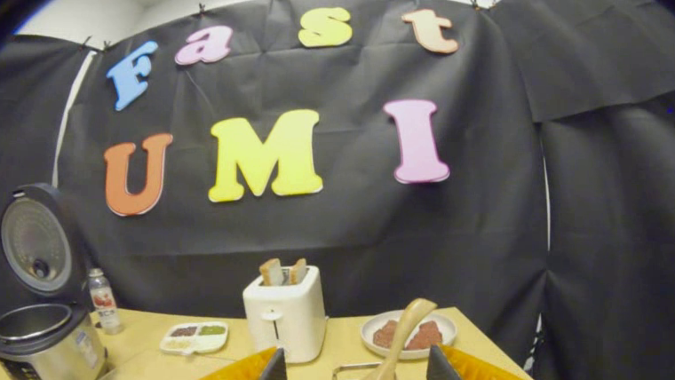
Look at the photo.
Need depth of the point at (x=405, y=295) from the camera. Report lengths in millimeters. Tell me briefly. I'd say 771 millimetres.
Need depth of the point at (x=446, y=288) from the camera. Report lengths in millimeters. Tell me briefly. I'd say 768 millimetres.
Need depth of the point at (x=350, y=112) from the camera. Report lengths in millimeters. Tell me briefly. I'd say 885 millimetres.
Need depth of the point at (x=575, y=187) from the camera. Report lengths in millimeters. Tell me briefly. I'd say 659 millimetres.
